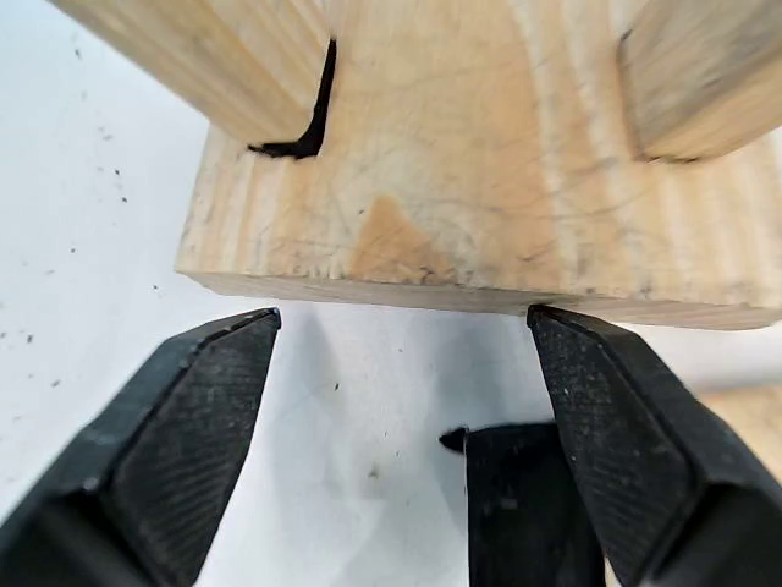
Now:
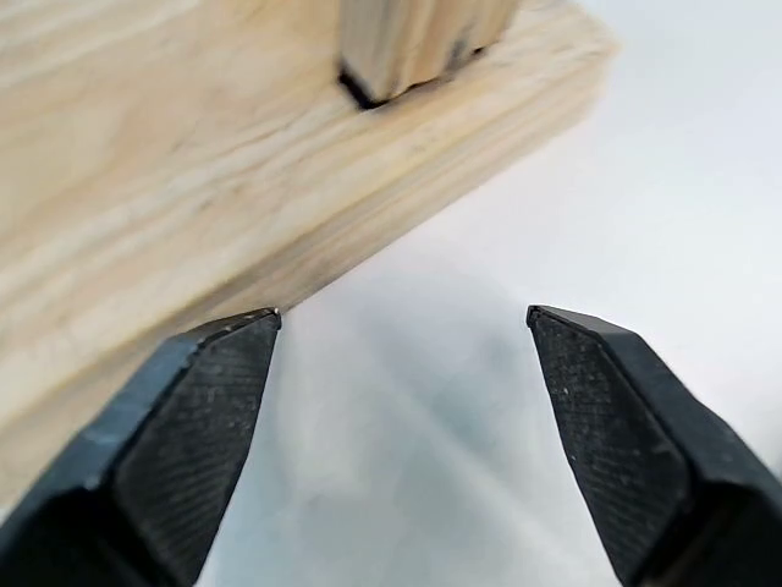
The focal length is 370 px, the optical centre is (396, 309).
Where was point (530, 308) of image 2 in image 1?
on the gripper
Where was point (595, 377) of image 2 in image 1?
on the gripper
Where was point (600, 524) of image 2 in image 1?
on the gripper
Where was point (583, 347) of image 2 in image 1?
on the gripper
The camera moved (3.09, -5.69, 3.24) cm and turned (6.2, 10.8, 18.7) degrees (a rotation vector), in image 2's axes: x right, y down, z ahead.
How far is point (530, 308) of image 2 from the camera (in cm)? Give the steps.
In image 1: it moves with the camera, so can't triangulate
Depth ≈ 9.6 cm
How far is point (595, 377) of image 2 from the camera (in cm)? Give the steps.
In image 1: it moves with the camera, so can't triangulate
Depth ≈ 6.8 cm
